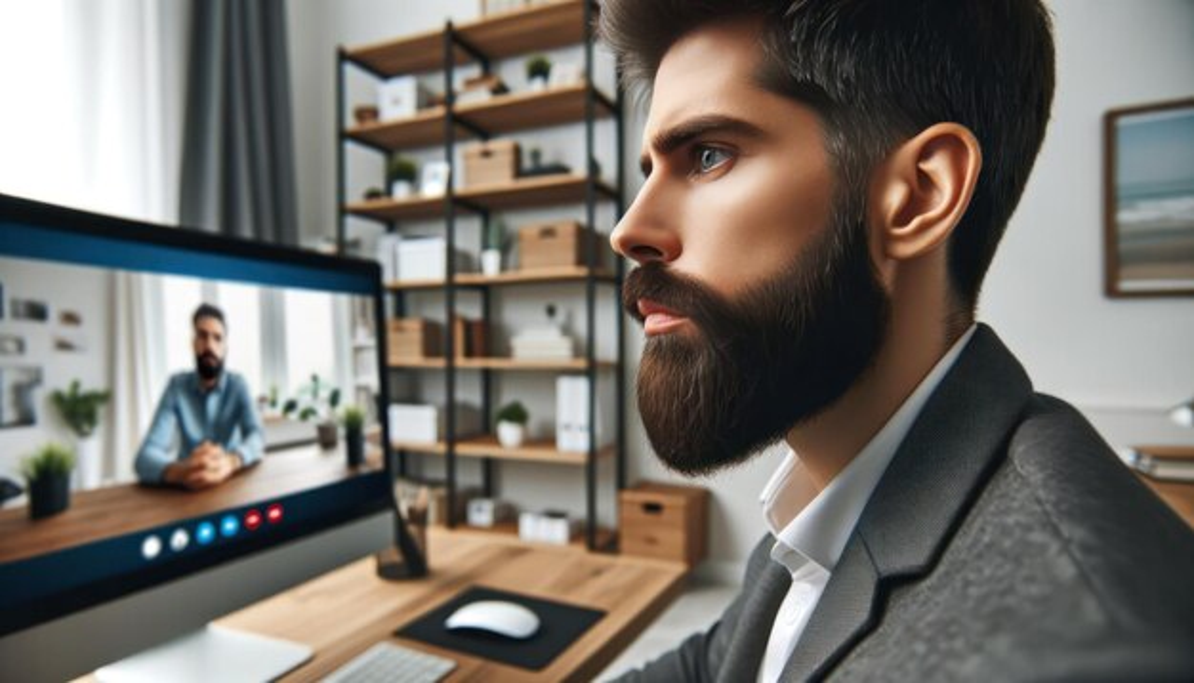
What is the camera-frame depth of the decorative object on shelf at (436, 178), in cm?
302.0
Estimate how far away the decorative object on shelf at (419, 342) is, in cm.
302.1
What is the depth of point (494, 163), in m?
2.85
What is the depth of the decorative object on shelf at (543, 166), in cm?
277.8
